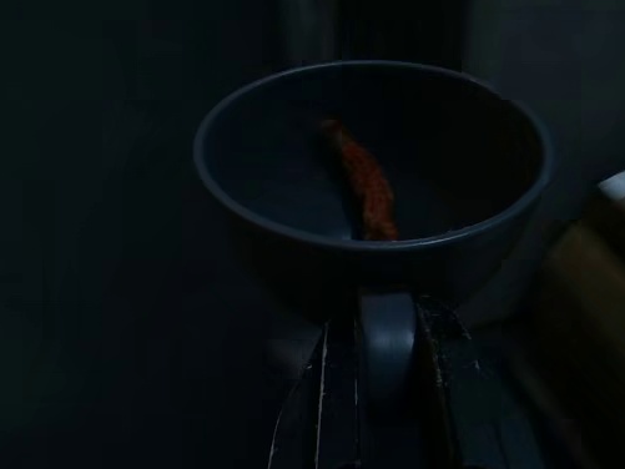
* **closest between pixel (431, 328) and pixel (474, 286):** pixel (431, 328)
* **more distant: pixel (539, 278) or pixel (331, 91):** pixel (539, 278)
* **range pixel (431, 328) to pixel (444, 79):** 0.106 metres
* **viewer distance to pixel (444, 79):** 0.167 metres
